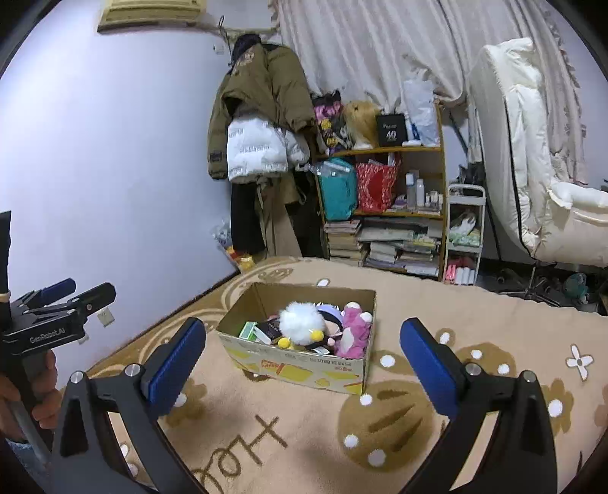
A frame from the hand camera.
Prompt: How far off is the pink plush toy at (355,331) from whoever took this picture?
Options: 32.5 cm | 58.1 cm
Response: 32.5 cm

Prompt: Could you estimate how far the white fluffy plush toy at (302,323) is from the camera?
Options: 30.5 cm | 20.6 cm
Response: 30.5 cm

Prompt: What's the as-the-crow-flies distance from the surface at (316,356) to the white fluffy plush toy at (302,323)?
Options: 3.1 cm | 4.8 cm
Response: 4.8 cm

Prompt: Give the depth of the surface at (316,356) relative to the camera.
Options: 58.0 cm | 28.8 cm
Response: 28.8 cm

Prompt: Between the surface at (352,111) and the surface at (395,404), which is nearer the lens?
Options: the surface at (395,404) | the surface at (352,111)
Response: the surface at (395,404)

